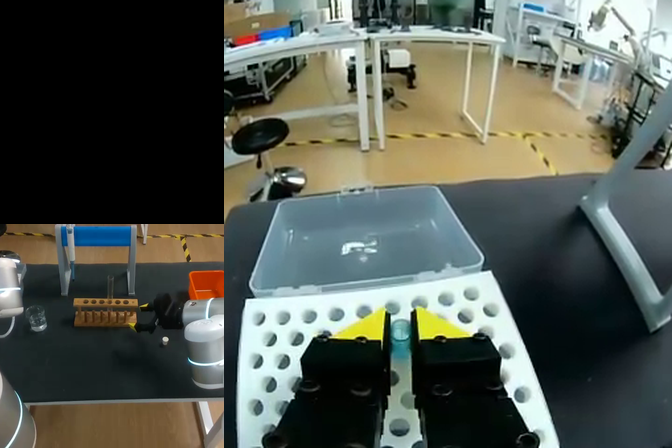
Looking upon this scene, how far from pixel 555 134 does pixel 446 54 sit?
2.678 meters

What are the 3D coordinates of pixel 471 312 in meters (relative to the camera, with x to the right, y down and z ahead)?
(0.012, 0.042, 0.129)

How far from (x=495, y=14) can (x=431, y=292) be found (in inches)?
204.92

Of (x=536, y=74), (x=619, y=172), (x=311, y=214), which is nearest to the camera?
(x=311, y=214)

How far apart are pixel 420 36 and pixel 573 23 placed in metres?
3.987

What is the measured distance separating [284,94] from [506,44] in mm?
3552

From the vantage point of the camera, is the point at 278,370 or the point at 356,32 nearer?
the point at 278,370

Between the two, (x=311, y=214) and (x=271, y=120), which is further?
(x=271, y=120)

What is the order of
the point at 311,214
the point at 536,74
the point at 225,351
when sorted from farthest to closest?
the point at 536,74 > the point at 311,214 > the point at 225,351

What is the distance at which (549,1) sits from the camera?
10.957ft

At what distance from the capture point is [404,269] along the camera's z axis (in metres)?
0.204

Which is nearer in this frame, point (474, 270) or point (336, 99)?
point (474, 270)

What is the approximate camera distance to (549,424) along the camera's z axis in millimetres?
92

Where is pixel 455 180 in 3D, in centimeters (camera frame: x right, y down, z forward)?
(4.7, -24.5, 158.0)

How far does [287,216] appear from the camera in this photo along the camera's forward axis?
0.659 feet

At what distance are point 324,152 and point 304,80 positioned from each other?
71.77 inches

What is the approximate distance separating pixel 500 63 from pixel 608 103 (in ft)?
6.052

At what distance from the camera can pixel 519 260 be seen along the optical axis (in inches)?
9.33

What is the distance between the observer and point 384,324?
0.111 metres

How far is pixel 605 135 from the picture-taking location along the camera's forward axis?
2360 millimetres

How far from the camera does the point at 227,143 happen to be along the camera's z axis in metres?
1.290

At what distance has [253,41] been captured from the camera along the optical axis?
1070mm

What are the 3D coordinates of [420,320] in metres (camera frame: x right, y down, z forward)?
(-0.010, 0.040, 0.112)
